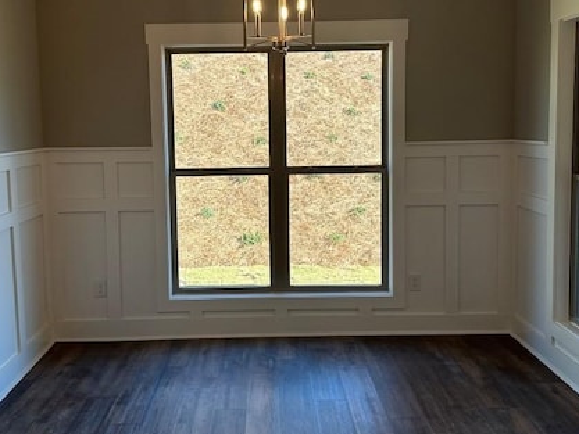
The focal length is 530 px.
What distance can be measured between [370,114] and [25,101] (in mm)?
2317

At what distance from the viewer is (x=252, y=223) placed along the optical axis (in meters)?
3.88

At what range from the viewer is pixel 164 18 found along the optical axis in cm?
348

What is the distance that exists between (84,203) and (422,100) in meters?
2.45

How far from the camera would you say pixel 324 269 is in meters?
3.96

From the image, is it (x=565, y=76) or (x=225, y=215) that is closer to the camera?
(x=565, y=76)

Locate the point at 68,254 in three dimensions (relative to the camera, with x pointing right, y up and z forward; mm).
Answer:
(-1553, -261, 3702)

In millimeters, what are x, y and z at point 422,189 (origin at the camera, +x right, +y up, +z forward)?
(931, 201, 3777)

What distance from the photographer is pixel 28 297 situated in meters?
3.38

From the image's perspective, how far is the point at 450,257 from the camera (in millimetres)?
3858

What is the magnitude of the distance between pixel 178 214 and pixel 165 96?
0.85 m

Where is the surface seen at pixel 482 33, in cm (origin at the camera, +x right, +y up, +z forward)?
(131, 125, 361)

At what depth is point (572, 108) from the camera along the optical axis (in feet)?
10.2

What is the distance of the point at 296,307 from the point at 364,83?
166 centimetres

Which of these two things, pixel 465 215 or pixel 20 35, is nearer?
pixel 20 35

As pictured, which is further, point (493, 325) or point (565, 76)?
point (493, 325)

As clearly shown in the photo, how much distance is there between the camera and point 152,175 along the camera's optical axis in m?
3.65

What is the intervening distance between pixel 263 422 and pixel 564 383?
1761mm

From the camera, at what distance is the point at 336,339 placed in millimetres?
3838

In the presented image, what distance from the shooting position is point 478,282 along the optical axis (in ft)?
12.8

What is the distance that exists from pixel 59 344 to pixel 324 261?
196 cm
